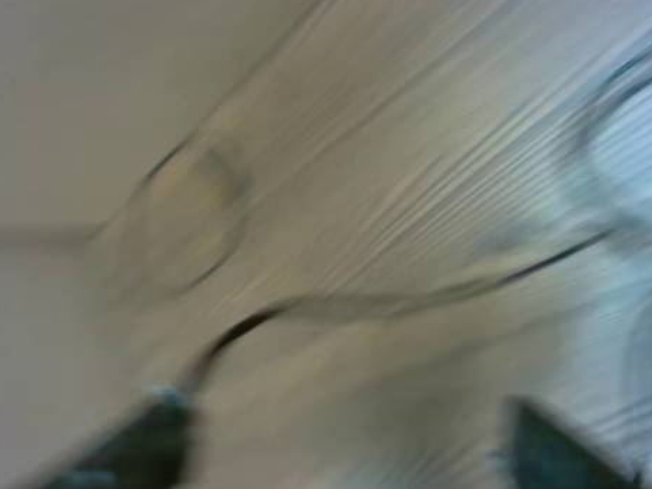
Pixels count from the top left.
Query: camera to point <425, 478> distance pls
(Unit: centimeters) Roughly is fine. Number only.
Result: 52
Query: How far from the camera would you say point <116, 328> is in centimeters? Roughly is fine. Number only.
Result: 94
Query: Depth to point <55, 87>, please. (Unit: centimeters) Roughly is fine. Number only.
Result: 57
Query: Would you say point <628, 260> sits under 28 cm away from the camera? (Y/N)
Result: N
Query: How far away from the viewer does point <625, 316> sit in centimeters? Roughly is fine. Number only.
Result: 39
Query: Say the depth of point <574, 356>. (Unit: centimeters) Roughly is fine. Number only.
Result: 42
